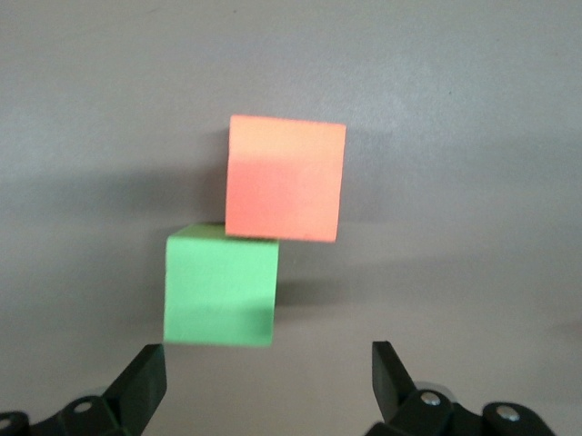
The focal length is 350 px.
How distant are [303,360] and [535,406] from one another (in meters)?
0.198

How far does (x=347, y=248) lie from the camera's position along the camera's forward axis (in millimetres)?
254

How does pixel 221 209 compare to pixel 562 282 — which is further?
pixel 562 282

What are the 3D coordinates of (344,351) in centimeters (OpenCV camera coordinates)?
(3.9, 10.1, 26.9)

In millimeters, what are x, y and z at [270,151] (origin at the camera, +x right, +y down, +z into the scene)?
(-12, -36, 184)

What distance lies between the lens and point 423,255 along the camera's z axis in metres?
0.258

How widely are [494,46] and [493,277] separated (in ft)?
0.536

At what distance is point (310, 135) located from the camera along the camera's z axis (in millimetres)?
184

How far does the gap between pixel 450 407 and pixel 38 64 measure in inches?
11.21

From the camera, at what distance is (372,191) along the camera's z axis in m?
0.247

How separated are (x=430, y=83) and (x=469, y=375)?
0.742ft

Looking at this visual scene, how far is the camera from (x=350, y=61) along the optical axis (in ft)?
0.755

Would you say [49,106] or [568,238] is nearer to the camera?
[49,106]

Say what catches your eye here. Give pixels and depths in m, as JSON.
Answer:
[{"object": "green block", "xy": [221, 287], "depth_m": 0.190}]

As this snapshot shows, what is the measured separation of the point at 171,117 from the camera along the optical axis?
0.232 metres

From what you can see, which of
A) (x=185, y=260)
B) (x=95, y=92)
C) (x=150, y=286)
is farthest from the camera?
(x=150, y=286)

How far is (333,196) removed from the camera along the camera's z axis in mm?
189

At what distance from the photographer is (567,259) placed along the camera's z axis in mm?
264
